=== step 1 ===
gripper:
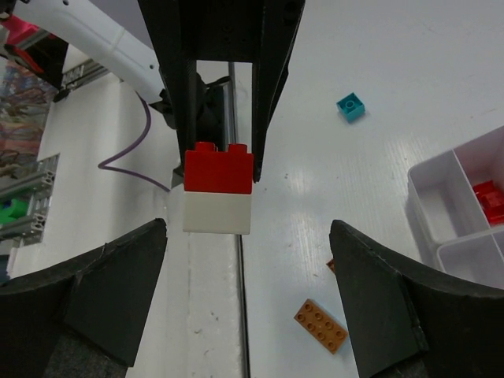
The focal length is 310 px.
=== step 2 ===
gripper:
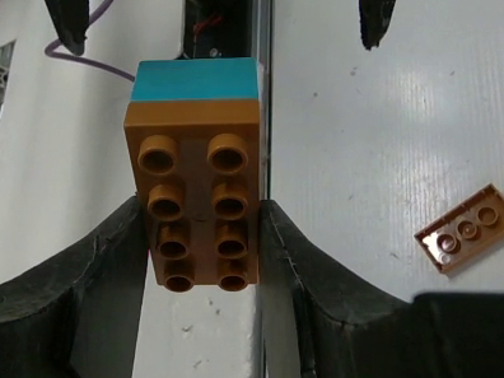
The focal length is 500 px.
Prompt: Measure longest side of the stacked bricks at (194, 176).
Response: 6.5 centimeters

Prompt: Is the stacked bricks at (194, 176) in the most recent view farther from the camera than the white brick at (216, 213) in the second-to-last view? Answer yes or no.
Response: no

